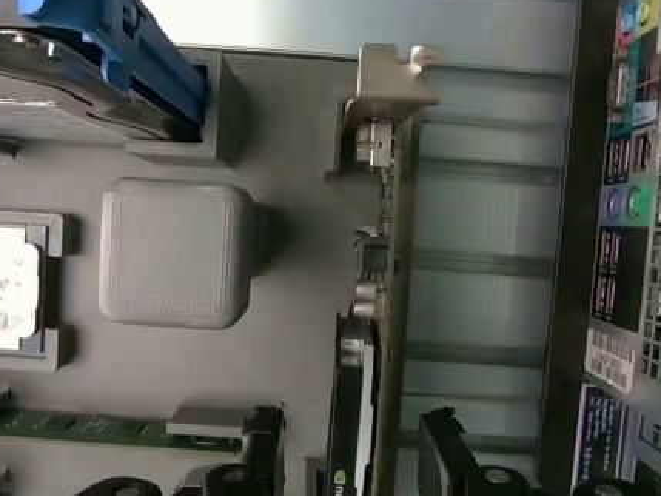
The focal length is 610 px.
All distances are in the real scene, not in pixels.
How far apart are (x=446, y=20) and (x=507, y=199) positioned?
81 mm

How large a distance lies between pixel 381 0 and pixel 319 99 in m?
0.05

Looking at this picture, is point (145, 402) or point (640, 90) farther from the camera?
point (145, 402)

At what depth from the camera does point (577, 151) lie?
245 millimetres

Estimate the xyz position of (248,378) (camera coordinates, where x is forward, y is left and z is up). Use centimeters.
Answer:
(26.2, 3.5, -5.6)

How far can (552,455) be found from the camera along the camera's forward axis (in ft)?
0.83

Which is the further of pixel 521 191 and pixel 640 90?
pixel 521 191

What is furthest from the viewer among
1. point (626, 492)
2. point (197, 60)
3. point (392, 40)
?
point (392, 40)

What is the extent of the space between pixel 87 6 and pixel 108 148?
0.16 meters

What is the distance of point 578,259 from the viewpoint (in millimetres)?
247

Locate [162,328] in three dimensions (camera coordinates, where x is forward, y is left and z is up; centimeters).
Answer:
(25.9, 7.2, -3.5)

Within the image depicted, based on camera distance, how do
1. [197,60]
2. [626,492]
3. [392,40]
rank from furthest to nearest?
[392,40]
[197,60]
[626,492]

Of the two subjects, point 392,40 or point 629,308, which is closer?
point 629,308

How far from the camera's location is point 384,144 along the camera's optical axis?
177mm

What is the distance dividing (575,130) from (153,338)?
0.20 m

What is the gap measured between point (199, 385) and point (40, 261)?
0.274 feet

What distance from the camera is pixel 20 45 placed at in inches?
4.38

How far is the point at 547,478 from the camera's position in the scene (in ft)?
0.83

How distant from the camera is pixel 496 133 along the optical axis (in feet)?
0.85

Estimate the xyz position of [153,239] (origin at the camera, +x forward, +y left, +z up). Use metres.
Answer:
(0.117, 0.034, 0.002)

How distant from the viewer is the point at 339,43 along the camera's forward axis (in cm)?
25.8

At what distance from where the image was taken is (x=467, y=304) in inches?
10.43

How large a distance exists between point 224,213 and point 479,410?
0.622 ft
